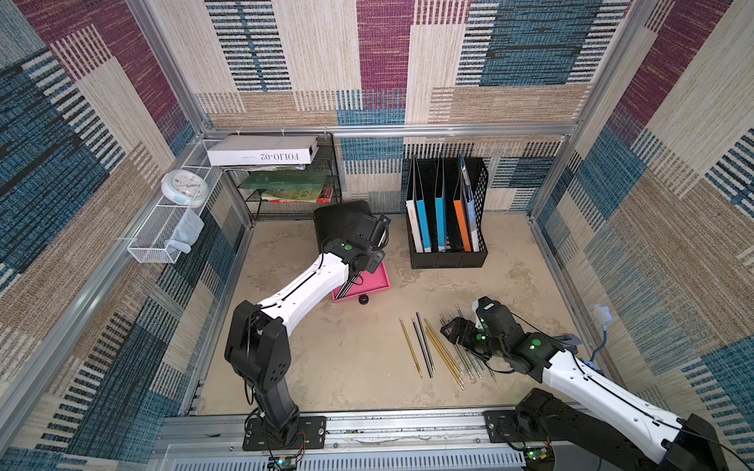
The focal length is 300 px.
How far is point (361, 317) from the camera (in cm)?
95.6
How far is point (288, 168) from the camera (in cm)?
83.0
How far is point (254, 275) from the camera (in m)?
1.062
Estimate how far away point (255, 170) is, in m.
0.826
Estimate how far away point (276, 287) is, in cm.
102.4
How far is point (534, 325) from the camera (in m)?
0.931
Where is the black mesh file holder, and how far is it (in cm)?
(477, 167), 105.2 cm
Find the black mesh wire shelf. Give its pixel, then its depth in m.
(267, 192), 1.016 m
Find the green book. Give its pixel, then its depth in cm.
(309, 178), 104.5 cm
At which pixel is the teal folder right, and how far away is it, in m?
(440, 199), 0.842 m
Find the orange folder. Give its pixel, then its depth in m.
(458, 204), 0.867 m
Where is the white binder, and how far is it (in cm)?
(412, 214), 88.2 cm
